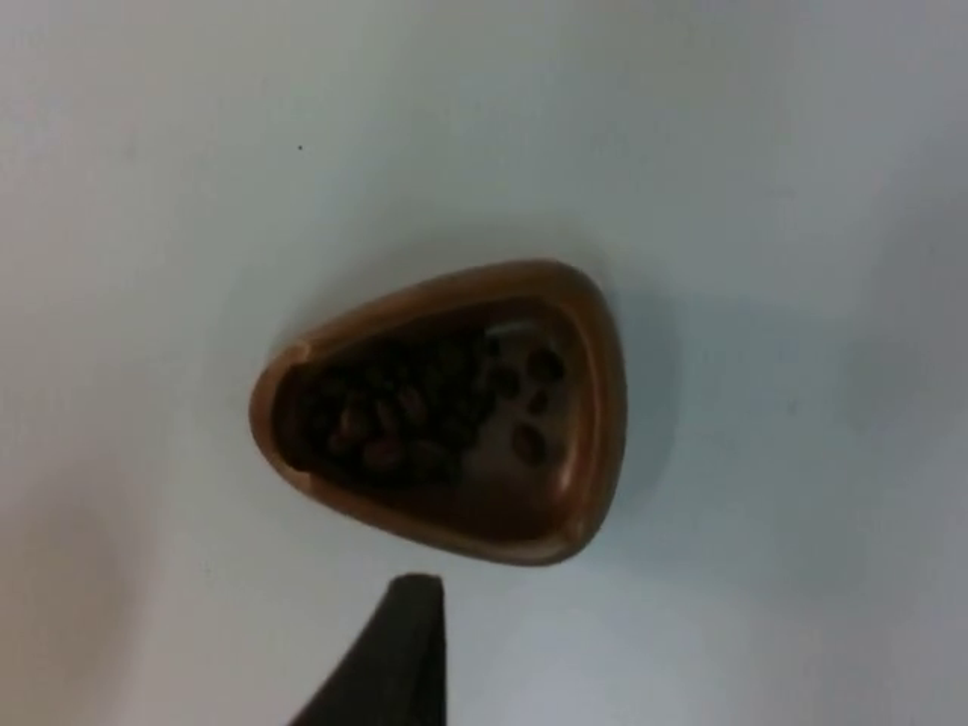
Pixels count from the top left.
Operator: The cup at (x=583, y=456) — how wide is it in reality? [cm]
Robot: I'd put it at 6.8 centimetres.
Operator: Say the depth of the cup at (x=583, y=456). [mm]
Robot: The cup at (x=583, y=456) sits about 232 millimetres away.
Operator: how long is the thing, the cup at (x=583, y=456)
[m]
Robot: Somewhere around 0.097 metres.
